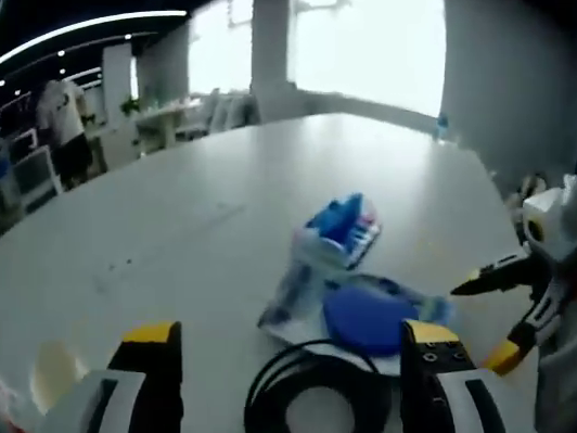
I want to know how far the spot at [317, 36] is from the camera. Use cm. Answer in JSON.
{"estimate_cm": 190.7}

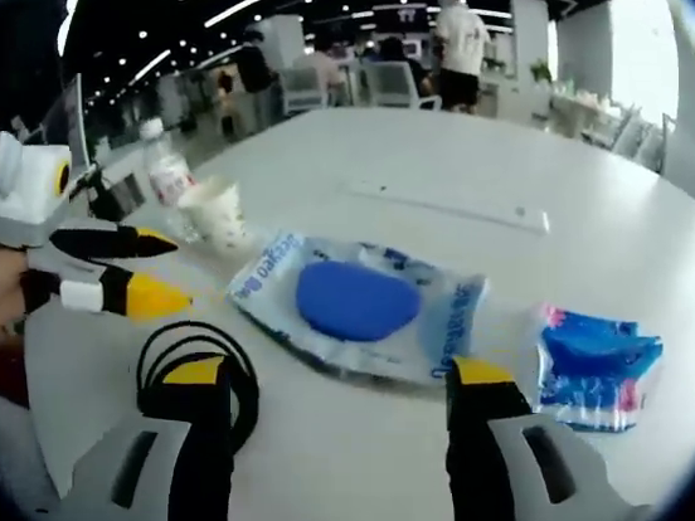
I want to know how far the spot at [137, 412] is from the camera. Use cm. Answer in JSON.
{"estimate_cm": 14.8}

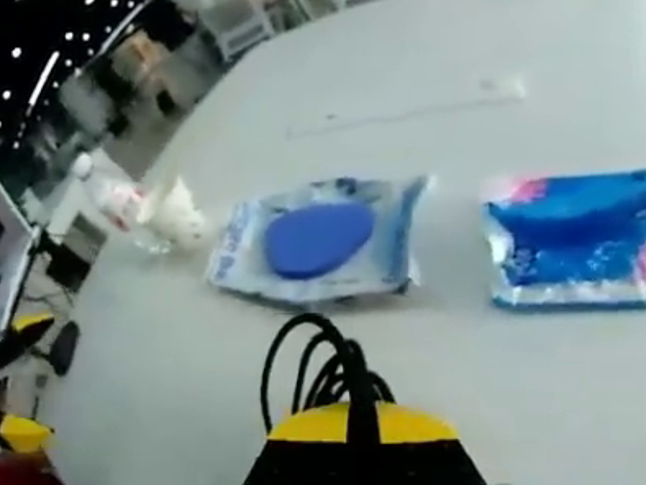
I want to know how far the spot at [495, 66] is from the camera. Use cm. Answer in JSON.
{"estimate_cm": 33.4}

